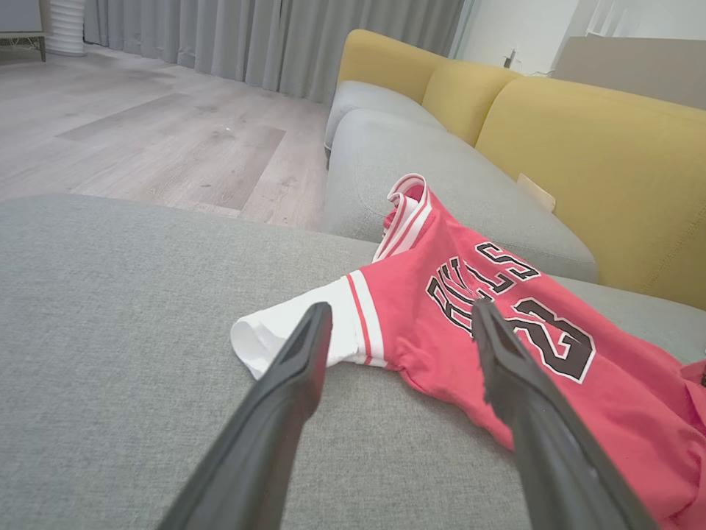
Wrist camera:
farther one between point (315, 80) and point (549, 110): Point (315, 80)
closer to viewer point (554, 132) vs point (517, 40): Point (554, 132)
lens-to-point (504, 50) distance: 218cm
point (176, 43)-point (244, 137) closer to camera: Point (244, 137)
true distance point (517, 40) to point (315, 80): 197cm
